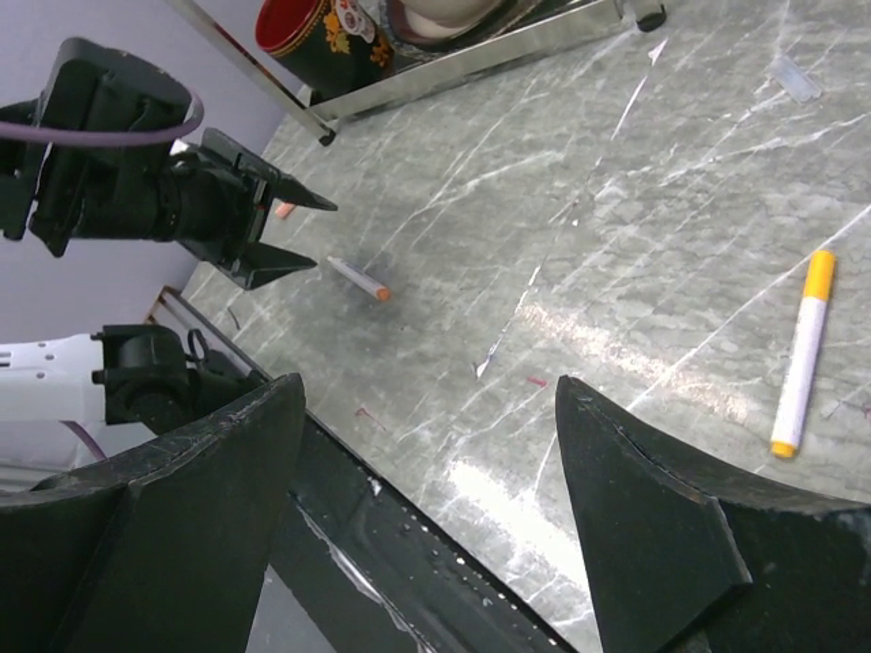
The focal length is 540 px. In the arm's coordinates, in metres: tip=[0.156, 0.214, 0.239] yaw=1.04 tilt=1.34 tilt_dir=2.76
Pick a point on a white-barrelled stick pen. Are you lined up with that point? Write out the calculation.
White-barrelled stick pen: pixel (818, 286)
Going straight down, the gripper lands at: (655, 483)
Error right in the image: about 0.110 m
Error up in the image: about 0.102 m
Image right, in the arm's axes = (cos(yaw), sin(yaw)) = (cos(1.04), sin(1.04)) = (0.506, 0.862)
Image up, in the arm's axes = (-sin(yaw), cos(yaw)) = (-0.862, 0.506)
Move = error right * image right + error up * image up = 0.110 * (0.506, 0.862) + 0.102 * (-0.862, 0.506) = (-0.032, 0.146) m
Goal = tip + move = (0.156, 0.214) + (-0.032, 0.146) = (0.124, 0.360) m
Length of the move = sqrt((-0.032)^2 + 0.146^2) = 0.149 m
Lined up (within 0.02 m)? 0.149 >= 0.02, so no
